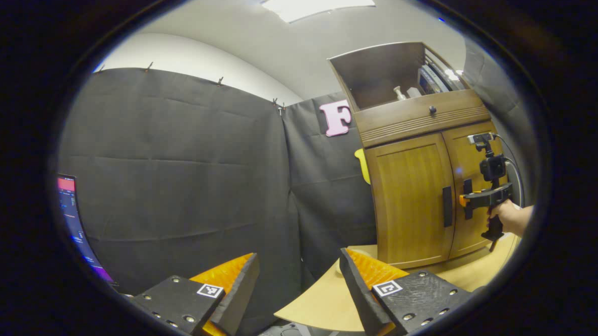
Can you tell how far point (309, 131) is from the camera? 922 millimetres.
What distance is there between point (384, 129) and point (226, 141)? 648 millimetres.
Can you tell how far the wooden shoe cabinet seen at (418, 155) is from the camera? 326 millimetres.
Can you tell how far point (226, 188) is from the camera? 649 millimetres.
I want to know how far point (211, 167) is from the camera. 609 millimetres.
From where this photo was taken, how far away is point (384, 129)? 377 millimetres.
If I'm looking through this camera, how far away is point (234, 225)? 635 millimetres.
